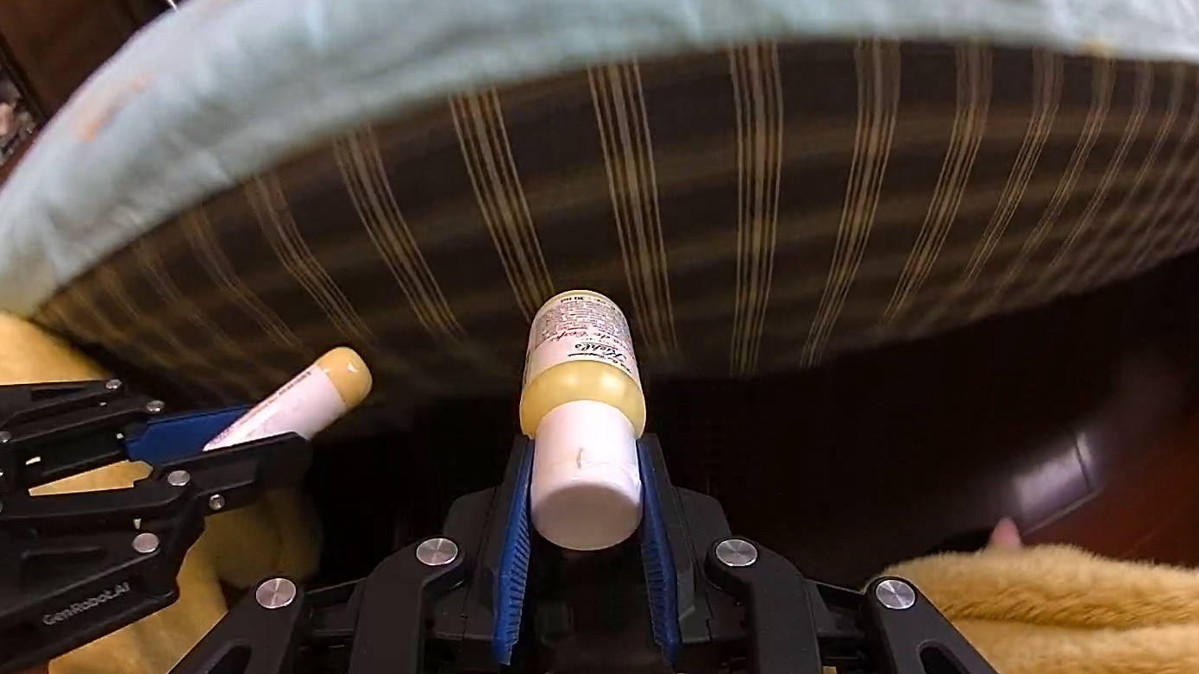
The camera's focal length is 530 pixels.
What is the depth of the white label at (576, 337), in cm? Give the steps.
True span ≈ 2.6 cm
Edge pixels: (528, 340), (631, 335)
Span in pixels = √((631 − 528)² + (340 − 335)²) = 103 px
Depth = focal length × true span / span in pixels = 530 × 2.6 / 103 = 13.4 cm
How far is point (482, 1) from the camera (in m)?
0.13
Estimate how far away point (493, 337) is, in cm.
21.2
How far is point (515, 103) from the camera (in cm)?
13.8
